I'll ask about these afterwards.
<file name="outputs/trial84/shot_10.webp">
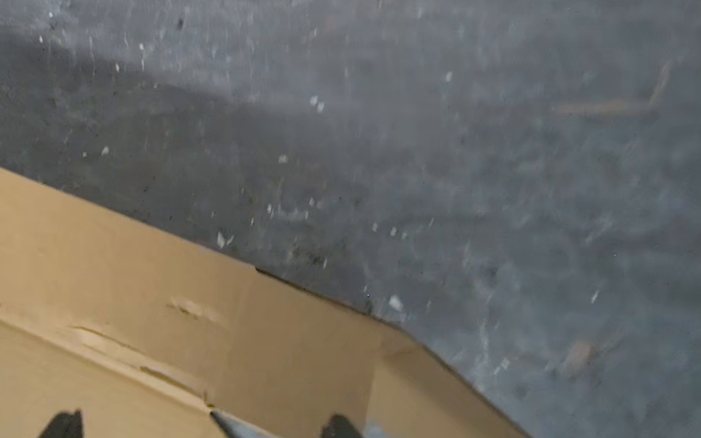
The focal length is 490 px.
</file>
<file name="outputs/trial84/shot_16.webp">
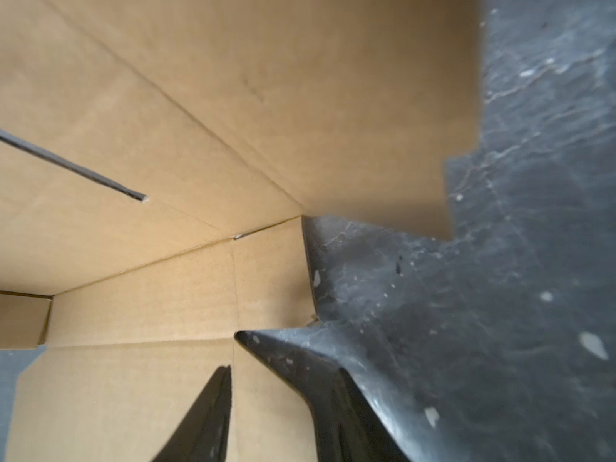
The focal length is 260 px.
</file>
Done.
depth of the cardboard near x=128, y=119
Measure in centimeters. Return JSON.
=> {"estimate_cm": 5.8}
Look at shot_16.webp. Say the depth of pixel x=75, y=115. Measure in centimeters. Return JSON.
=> {"estimate_cm": 5.6}
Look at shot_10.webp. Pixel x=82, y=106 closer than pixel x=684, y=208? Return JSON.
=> {"estimate": true}
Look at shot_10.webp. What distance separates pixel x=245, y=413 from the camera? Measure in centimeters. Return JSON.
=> {"estimate_cm": 16.4}
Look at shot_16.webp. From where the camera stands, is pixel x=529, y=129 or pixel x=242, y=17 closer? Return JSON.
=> {"estimate": "pixel x=242, y=17"}
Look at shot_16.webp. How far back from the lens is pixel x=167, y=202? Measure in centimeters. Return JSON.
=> {"estimate_cm": 9.6}
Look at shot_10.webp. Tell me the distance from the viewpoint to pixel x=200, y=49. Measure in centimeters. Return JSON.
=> {"estimate_cm": 37.5}
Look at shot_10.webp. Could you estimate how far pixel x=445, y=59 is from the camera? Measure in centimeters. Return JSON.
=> {"estimate_cm": 42.7}
